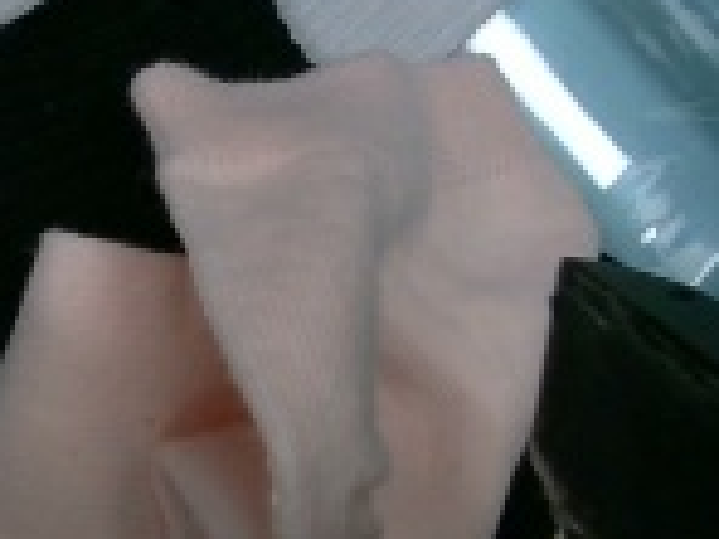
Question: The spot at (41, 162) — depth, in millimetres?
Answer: 129

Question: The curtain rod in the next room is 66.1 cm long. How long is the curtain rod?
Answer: 66.1 cm

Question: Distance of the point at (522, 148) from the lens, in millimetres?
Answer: 154

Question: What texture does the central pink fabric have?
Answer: It has a soft knit texture with fine ribbed lines.

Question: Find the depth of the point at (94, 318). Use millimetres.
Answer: 113

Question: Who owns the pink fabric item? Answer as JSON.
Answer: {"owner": null, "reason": "can't tell from the photo"}

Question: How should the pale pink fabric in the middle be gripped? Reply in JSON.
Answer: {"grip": "pinch a fold of the fabric", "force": "gentle", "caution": "avoid snagging or stretching the knit"}

